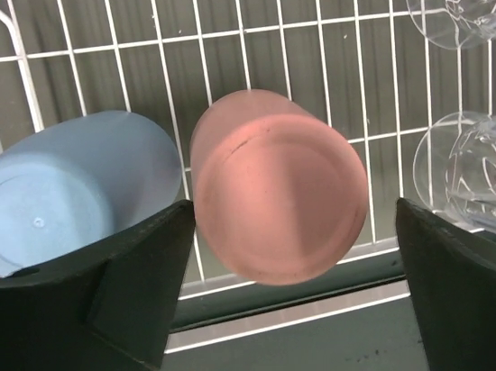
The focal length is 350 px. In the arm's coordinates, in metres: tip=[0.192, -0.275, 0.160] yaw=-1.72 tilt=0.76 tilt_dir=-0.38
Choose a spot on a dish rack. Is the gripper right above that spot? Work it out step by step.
Dish rack: at (149, 31)
Where the gripper would land: (293, 207)
Gap right in the image ~ -0.074 m
Gap up in the image ~ 0.095 m
Image right, in the arm's axes = (cos(yaw), sin(yaw)) = (cos(-1.72), sin(-1.72)) = (-0.149, -0.989)
Image up, in the arm's axes = (-sin(yaw), cos(yaw)) = (0.989, -0.149)
Move = gap right * image right + gap up * image up = -0.074 * (-0.149, -0.989) + 0.095 * (0.989, -0.149) = (0.105, 0.059) m
Target = tip + move = (0.192, -0.275) + (0.105, 0.059) = (0.297, -0.216) m
Length of the move = sqrt(0.105**2 + 0.059**2) = 0.120 m
Lined up (within 0.02 m)? 0.120 >= 0.02, so no
